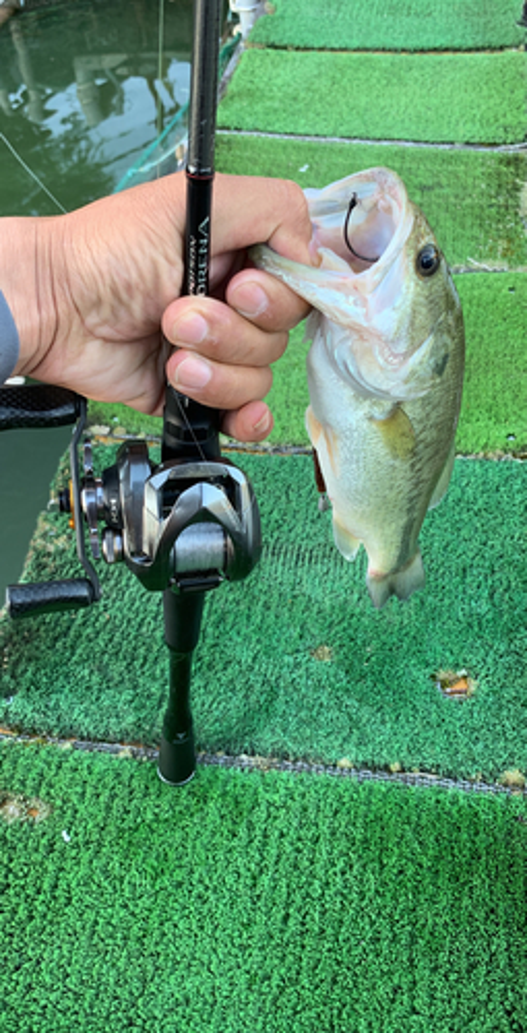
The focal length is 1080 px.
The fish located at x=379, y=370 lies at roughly 48.0 cm from the camera.
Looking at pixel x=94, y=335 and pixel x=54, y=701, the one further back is pixel x=54, y=701.
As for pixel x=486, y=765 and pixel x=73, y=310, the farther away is pixel x=486, y=765.
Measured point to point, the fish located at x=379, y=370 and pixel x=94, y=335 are 15.9 cm apart.
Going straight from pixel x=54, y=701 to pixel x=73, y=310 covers 29.2 cm.
